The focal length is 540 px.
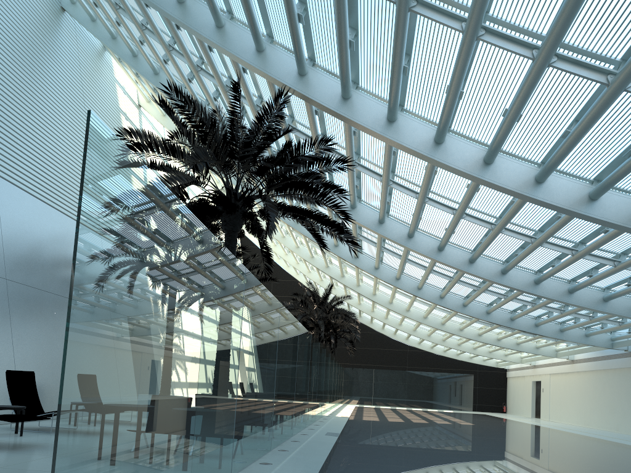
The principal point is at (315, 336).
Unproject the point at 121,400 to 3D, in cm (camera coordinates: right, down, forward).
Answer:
(-128, 42, 354)

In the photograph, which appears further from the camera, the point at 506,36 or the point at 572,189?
the point at 572,189

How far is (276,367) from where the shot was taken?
9.68 metres

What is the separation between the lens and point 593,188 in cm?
922

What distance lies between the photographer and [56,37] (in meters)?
16.8

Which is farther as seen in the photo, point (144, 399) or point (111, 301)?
point (144, 399)

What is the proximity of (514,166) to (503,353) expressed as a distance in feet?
82.2

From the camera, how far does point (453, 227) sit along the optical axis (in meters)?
13.4

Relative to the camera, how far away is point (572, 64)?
667 centimetres

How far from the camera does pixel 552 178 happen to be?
31.1ft

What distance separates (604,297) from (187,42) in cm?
1295

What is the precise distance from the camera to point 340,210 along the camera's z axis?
993 cm

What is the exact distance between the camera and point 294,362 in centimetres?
1196

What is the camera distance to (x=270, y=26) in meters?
9.94

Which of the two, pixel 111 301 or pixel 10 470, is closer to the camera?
pixel 111 301

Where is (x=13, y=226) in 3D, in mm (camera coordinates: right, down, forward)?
(-7244, -2640, 12876)

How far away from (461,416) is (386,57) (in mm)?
24098

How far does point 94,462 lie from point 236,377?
3498 mm

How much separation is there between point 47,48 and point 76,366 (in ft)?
56.3

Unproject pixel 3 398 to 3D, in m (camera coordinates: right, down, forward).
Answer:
(-6.67, 1.32, 11.48)

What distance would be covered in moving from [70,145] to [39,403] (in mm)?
9189

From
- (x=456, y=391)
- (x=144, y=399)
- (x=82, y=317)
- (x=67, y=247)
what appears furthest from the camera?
(x=456, y=391)

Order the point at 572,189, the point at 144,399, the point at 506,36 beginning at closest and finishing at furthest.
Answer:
the point at 144,399 < the point at 506,36 < the point at 572,189
